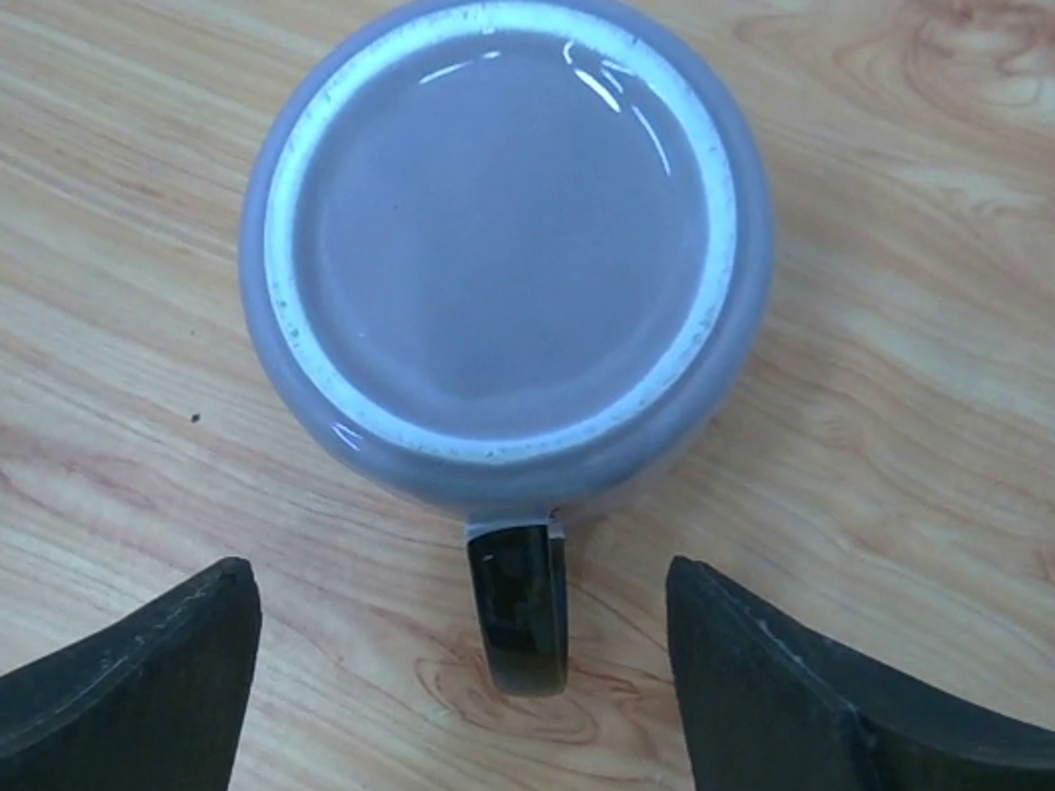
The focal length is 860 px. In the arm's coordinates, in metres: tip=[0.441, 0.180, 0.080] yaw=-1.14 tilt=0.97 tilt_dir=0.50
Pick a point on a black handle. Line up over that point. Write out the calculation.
Black handle: at (517, 555)
Where the gripper would land: (469, 573)
Offset right in the image ≈ 0.015 m
Offset up in the image ≈ 0.004 m
Image right, in the arm's axes = (cos(yaw), sin(yaw)) = (cos(-1.14), sin(-1.14)) = (0.418, -0.909)
Image up, in the arm's axes = (-sin(yaw), cos(yaw)) = (0.909, 0.418)
Move = offset right × image right + offset up × image up = 0.015 × (0.418, -0.909) + 0.004 × (0.909, 0.418) = (0.010, -0.012) m
Goal = tip + move = (0.441, 0.180) + (0.010, -0.012) = (0.451, 0.168) m
Length of the move = √(0.010² + (-0.012)²) = 0.016 m
Lined up before the move (within 0.02 m)? 0.016 < 0.02, so yes
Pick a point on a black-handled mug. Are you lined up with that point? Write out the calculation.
Black-handled mug: at (505, 255)
Where the gripper would land: (469, 573)
Offset right in the image ≈ 0.015 m
Offset up in the image ≈ 0.050 m
Image right, in the arm's axes = (cos(yaw), sin(yaw)) = (cos(-1.14), sin(-1.14)) = (0.418, -0.909)
Image up, in the arm's axes = (-sin(yaw), cos(yaw)) = (0.909, 0.418)
Move = offset right × image right + offset up × image up = 0.015 × (0.418, -0.909) + 0.050 × (0.909, 0.418) = (0.052, 0.007) m
Goal = tip + move = (0.441, 0.180) + (0.052, 0.007) = (0.493, 0.187) m
Length of the move = √(0.052² + 0.007²) = 0.052 m
Lined up (within 0.02 m)? 0.052 ≥ 0.02, so no
